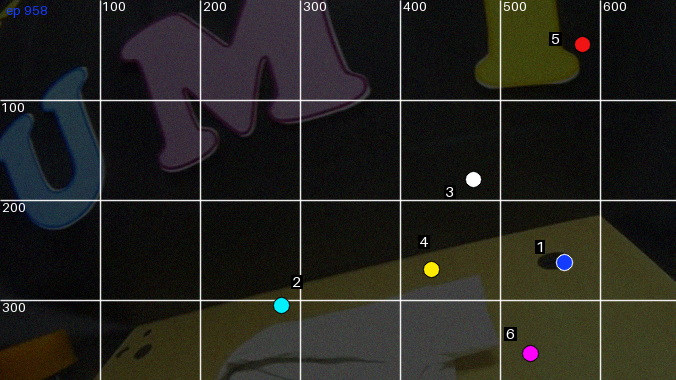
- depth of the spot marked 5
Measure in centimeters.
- That's 48.4 cm.
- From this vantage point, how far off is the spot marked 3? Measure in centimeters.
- Looks like 61.5 cm.
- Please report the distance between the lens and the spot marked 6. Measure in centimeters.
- Looks like 35.6 cm.
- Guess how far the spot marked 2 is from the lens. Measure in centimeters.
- About 70.9 cm.
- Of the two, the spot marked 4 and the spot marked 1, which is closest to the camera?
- Should be the spot marked 1.
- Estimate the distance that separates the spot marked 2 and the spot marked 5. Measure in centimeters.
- My estimate is 71.5 cm.
